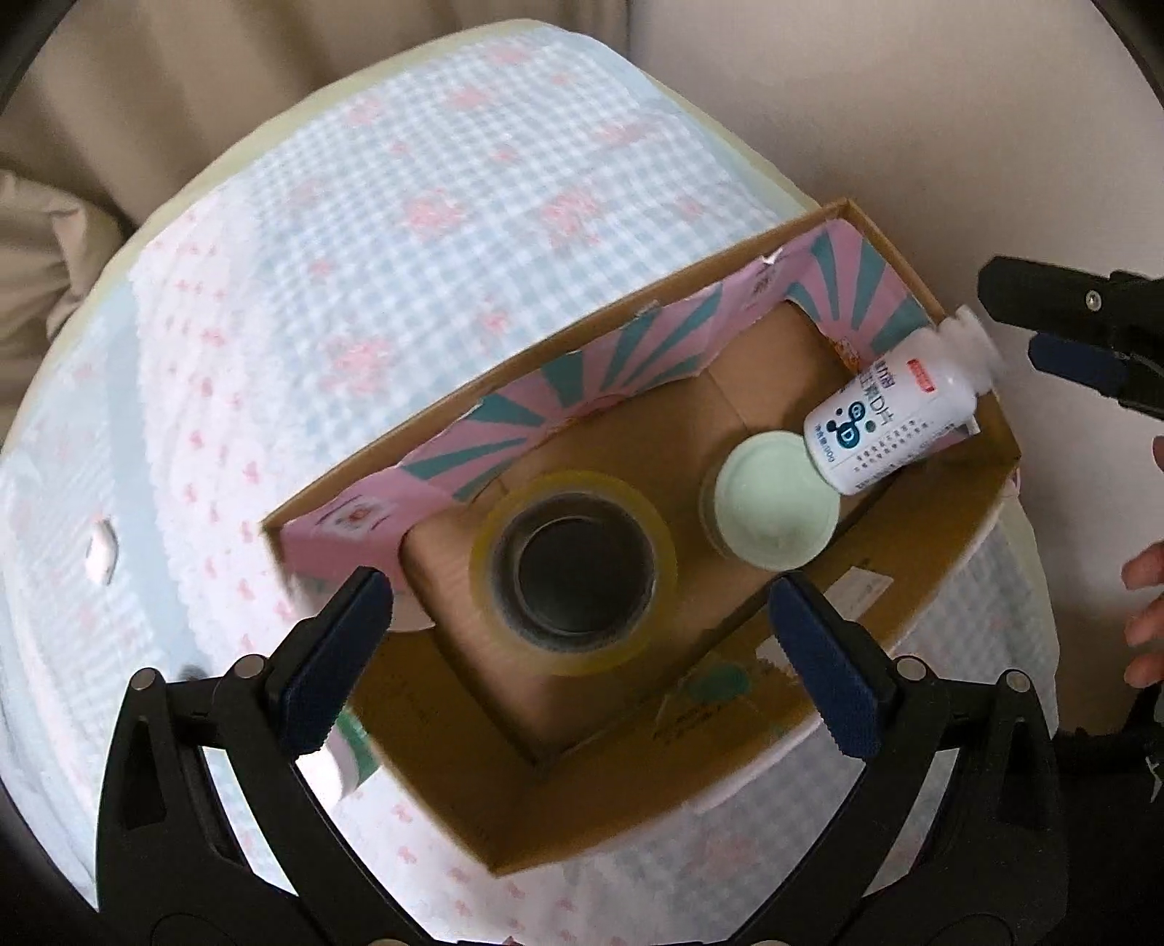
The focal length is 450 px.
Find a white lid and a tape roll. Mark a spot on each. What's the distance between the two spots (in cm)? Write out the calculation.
White lid: pixel (778, 514), depth ≈ 22.1 cm
Tape roll: pixel (572, 566), depth ≈ 21.3 cm
Gap in the image plane ≈ 11.2 cm
Depth gap = 22.1 - 21.3 = 0.8 cm
Distance = sqrt(gap in the image plane^2 + depth gap^2) = sqrt(11.2^2 + 0.8^2) = 11.2 cm
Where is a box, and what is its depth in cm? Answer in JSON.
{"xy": [531, 766], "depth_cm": 21.8}
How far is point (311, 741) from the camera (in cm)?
6.3
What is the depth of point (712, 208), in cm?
32.1
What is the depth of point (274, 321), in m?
0.294
